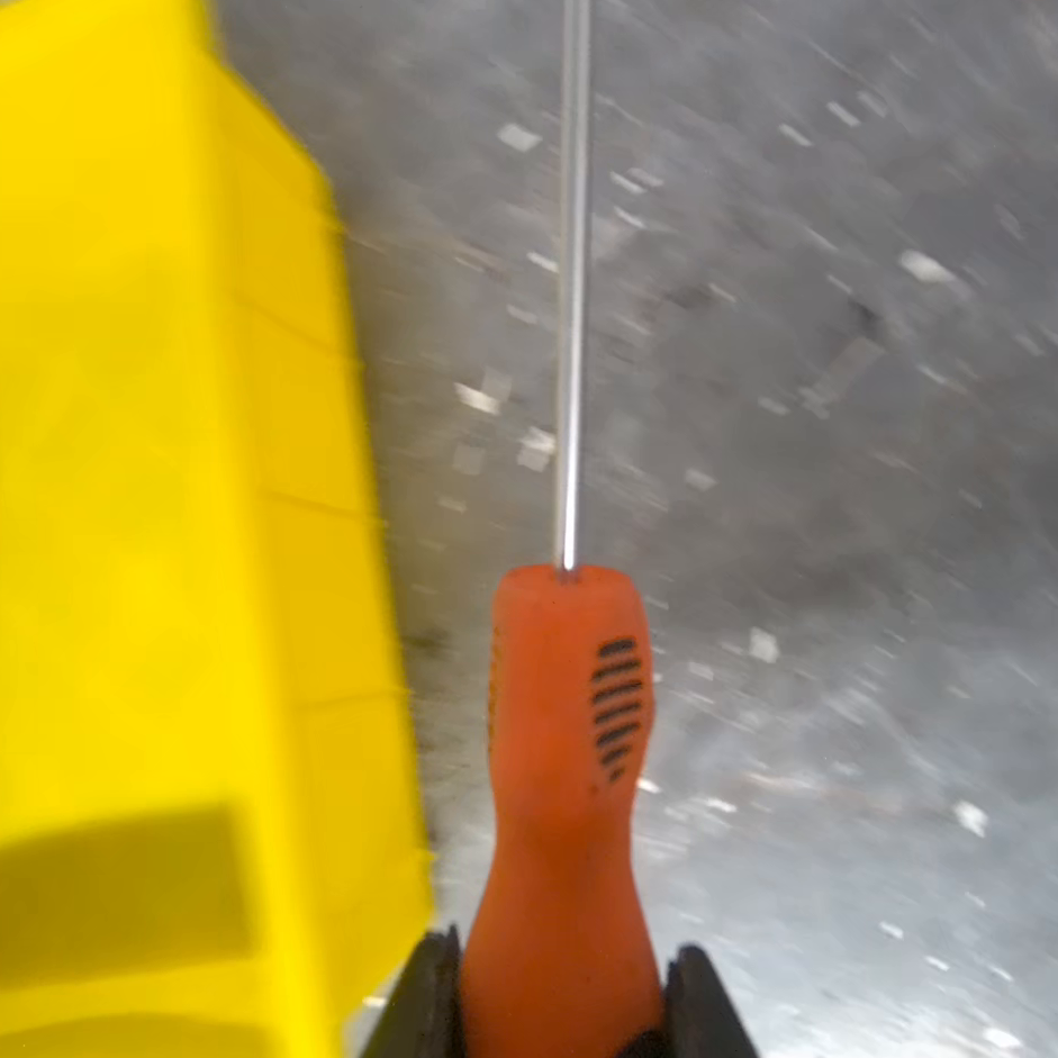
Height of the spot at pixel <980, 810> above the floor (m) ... 0.000
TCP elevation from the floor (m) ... 0.112
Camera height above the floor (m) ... 0.209
